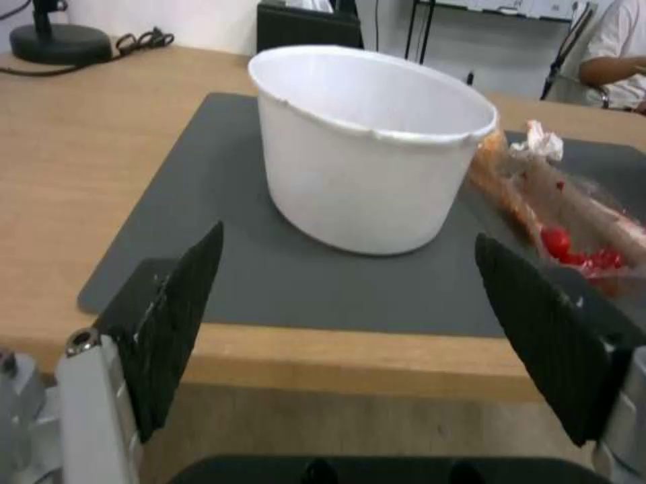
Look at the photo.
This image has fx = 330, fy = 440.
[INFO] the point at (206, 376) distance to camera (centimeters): 21.1
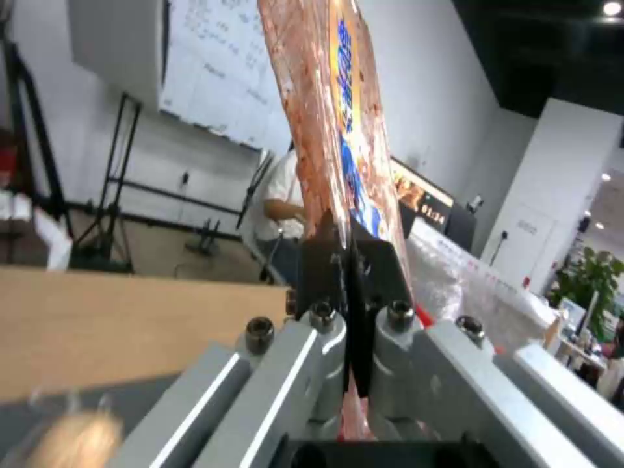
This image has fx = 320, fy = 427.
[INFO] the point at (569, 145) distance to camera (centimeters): 488.2
